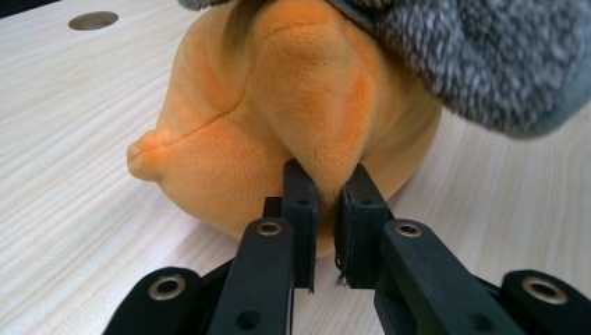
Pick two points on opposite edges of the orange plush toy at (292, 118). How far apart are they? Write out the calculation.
Physical span ≈ 8.6 cm
Opposite edges: (234, 236), (343, 17)
Apparent span = √((343 − 234)² + (236 − 17)²) = 245 px
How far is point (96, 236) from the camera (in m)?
0.156
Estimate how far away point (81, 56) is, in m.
0.278
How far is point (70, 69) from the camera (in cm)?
26.3
